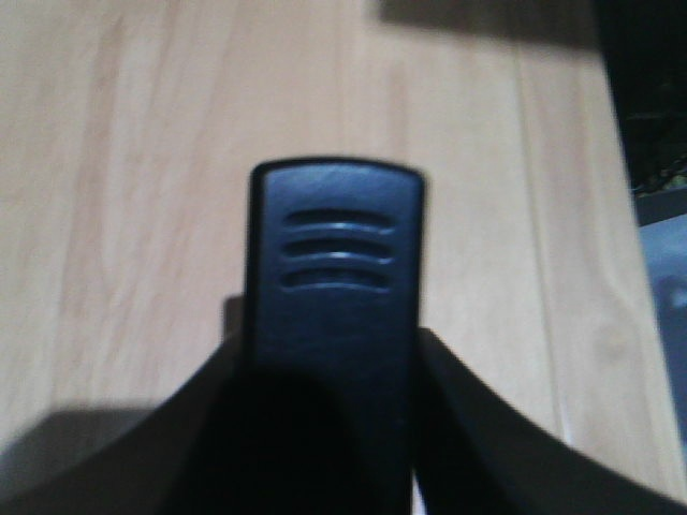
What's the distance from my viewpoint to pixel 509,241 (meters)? 0.192
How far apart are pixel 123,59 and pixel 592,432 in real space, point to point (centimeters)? 21.5
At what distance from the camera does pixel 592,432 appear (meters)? 0.170
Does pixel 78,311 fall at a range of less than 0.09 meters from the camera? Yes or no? No
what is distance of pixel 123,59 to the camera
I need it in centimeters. 21.2
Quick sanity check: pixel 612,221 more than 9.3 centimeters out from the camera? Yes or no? Yes
